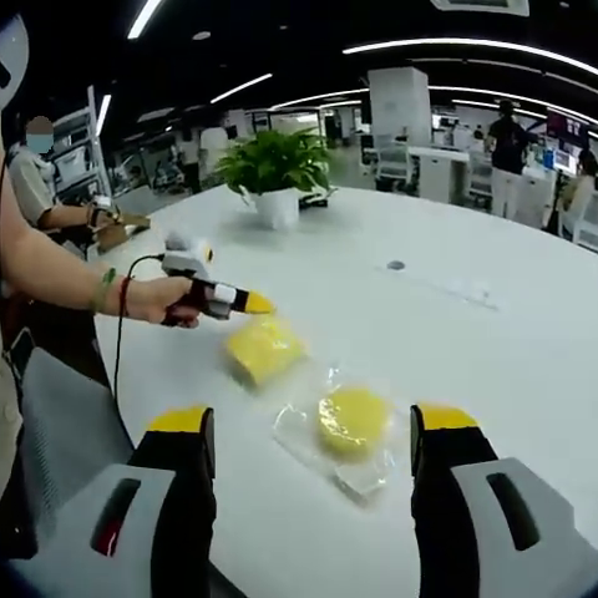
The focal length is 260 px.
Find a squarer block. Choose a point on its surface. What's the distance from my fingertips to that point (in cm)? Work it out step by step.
Where the fingertips would meet: pixel (334, 402), depth ≈ 12.8 cm
Squarer block: pixel (262, 346), depth ≈ 36.2 cm
Forward = object depth - fingertip depth = 36.2 - 12.8 = 23.4 cm
Right of the fingertips ≈ -8.2 cm
Down from the fingertips ≈ 1.8 cm
Straight-line distance = √(forward² + right² + down²) = √(23.4² + (-8.2)² + 1.8²) = 24.9 cm
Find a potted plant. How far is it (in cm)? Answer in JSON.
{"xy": [275, 162], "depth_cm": 70.3}
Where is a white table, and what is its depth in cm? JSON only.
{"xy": [510, 361], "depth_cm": 31.4}
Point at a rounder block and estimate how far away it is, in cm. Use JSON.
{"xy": [351, 417], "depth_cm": 26.0}
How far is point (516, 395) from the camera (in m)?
0.265
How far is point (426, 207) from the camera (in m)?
0.912
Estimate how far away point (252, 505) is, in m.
0.213
